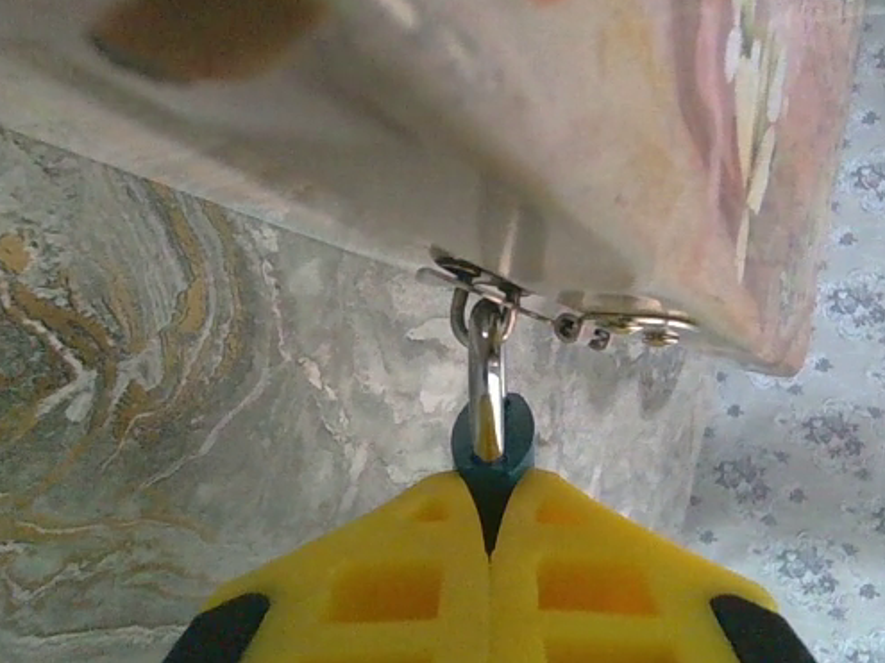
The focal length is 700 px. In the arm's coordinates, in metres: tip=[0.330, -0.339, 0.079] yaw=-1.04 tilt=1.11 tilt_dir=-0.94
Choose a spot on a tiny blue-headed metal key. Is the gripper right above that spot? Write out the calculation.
Tiny blue-headed metal key: at (490, 445)
Where the gripper would land: (153, 395)
Offset right in the image: about -0.004 m
Offset up in the image: about 0.014 m (as if seen from straight overhead; perspective puts the point's pixel below the landing spot)
Image right, in the arm's axes = (cos(yaw), sin(yaw)) = (cos(-1.04), sin(-1.04)) = (0.506, -0.862)
Image up, in the arm's axes = (-sin(yaw), cos(yaw)) = (0.862, 0.506)
Move = offset right * image right + offset up * image up = -0.004 * (0.506, -0.862) + 0.014 * (0.862, 0.506) = (0.010, 0.011) m
New position = tip + move = (0.330, -0.339) + (0.010, 0.011) = (0.340, -0.328) m
Distance to move = sqrt(0.010^2 + 0.011^2) = 0.015 m
Lined up (within 0.02 m)? 0.015 < 0.02, so yes
